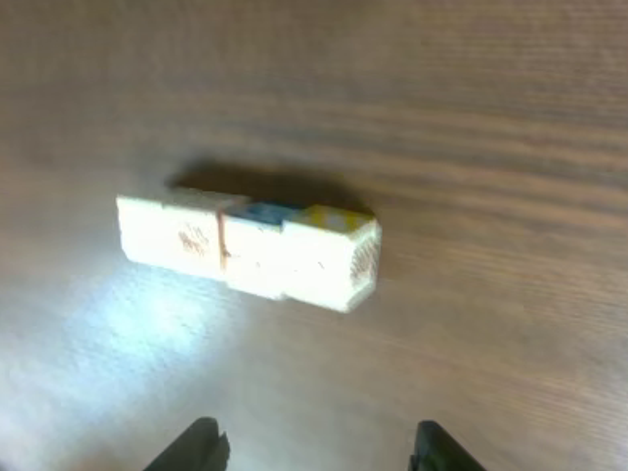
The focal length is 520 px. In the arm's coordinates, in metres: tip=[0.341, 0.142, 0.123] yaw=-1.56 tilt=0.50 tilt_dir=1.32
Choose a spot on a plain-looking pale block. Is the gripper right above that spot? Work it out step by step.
Plain-looking pale block: at (330, 237)
Going straight down, the gripper lands at: (470, 253)
Gap right in the image ≈ -0.047 m
Gap up in the image ≈ 0.008 m
Image right, in the arm's axes = (cos(yaw), sin(yaw)) = (cos(-1.56), sin(-1.56)) = (0.011, -1.000)
Image up, in the arm's axes = (-sin(yaw), cos(yaw)) = (1.000, 0.011)
Move = gap right × image right + gap up × image up = -0.047 × (0.011, -1.000) + 0.008 × (1.000, 0.011) = (0.007, 0.047) m
New position = tip + move = (0.341, 0.142) + (0.007, 0.047) = (0.348, 0.189) m
Distance to move = √(0.007² + 0.047²) = 0.048 m
Lined up (within 0.02 m)? 0.048 ≥ 0.02, so no
